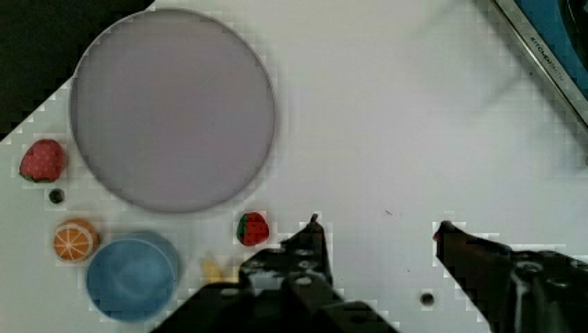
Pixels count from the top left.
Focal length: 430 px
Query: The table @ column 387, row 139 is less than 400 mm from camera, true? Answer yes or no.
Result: No.
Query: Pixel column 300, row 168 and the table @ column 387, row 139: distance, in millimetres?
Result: 116 mm.
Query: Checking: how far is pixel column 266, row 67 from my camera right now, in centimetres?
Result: 54.8 cm.
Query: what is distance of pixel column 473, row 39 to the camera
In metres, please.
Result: 0.544 m.
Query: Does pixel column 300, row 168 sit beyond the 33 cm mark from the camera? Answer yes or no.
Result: Yes.
